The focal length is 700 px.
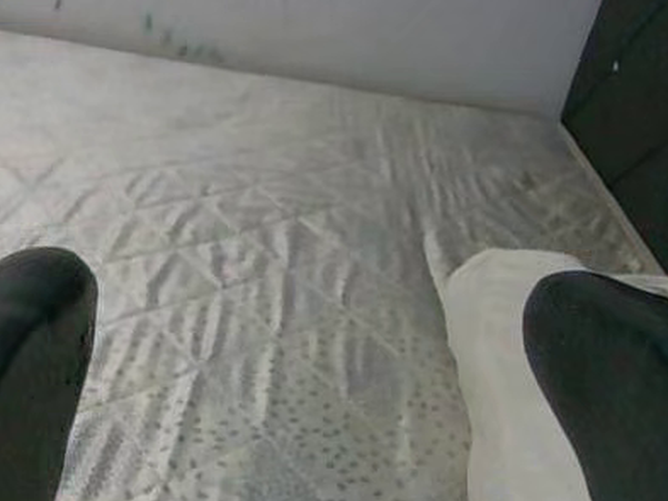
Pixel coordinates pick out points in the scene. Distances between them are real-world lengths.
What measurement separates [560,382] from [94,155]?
0.940 meters

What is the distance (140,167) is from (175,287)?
28.0cm

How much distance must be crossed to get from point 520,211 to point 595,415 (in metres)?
0.977

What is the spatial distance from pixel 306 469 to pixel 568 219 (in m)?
0.629

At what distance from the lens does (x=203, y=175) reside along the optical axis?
954mm

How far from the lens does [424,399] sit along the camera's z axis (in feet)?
2.204

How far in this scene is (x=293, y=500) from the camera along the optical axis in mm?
545

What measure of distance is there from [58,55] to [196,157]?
1.499 ft

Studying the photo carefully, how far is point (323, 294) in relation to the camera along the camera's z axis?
30.71 inches

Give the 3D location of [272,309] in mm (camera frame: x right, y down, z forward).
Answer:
(-66, 64, 739)

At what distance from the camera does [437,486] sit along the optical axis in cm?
58.9

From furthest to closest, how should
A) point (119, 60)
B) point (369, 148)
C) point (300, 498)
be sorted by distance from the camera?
1. point (119, 60)
2. point (369, 148)
3. point (300, 498)

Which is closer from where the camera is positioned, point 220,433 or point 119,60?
point 220,433

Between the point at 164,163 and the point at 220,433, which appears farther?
the point at 164,163

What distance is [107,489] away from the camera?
0.516 m

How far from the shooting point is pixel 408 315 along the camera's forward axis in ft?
2.553

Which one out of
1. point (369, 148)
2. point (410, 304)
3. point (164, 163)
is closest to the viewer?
point (410, 304)

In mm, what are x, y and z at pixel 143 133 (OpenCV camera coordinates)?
(-290, -179, 1034)

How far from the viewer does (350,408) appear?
642mm

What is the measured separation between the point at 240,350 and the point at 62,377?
59.8 centimetres

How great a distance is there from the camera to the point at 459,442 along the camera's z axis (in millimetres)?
637

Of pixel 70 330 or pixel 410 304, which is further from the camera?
pixel 410 304

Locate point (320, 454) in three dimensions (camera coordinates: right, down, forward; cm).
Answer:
(-1.2, 17.3, 59.0)
